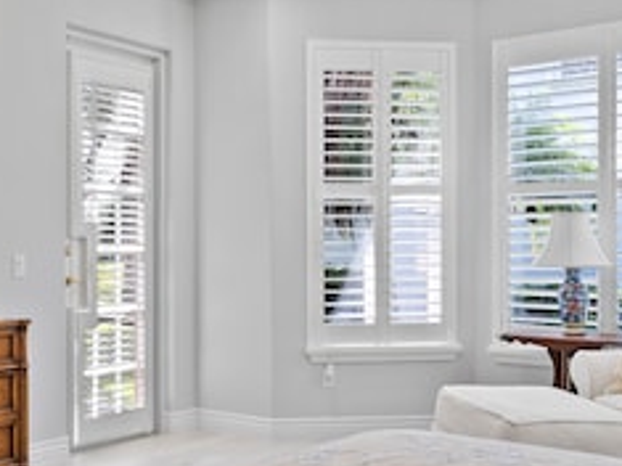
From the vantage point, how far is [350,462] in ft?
6.29

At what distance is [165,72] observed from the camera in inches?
215

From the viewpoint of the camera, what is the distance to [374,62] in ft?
17.8

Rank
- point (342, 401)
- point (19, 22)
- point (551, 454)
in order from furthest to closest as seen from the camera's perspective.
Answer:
point (342, 401)
point (19, 22)
point (551, 454)

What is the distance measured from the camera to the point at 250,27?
542 centimetres

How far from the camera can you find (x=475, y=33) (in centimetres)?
555

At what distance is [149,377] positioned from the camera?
5356 mm

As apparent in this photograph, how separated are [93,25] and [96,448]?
226cm

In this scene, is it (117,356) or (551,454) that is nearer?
(551,454)

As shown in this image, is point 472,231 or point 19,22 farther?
point 472,231

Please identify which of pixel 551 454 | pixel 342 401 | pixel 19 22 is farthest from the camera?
pixel 342 401

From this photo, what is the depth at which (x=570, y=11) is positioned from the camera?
5.23 m

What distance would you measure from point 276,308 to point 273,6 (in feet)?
5.65

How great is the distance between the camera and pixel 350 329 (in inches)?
211

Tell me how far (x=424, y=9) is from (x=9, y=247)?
274 centimetres

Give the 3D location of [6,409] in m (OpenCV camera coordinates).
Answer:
(-1.27, 0.73, 3.80)

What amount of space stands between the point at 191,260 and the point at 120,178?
2.32ft

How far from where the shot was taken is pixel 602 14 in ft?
16.9

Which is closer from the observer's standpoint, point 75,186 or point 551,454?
point 551,454

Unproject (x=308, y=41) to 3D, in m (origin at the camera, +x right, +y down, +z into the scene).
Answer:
(-0.02, -1.10, 5.38)

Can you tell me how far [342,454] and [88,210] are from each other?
324 cm

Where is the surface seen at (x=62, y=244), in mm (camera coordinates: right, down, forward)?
(-1277, 62, 4698)

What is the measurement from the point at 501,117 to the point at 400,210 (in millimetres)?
781
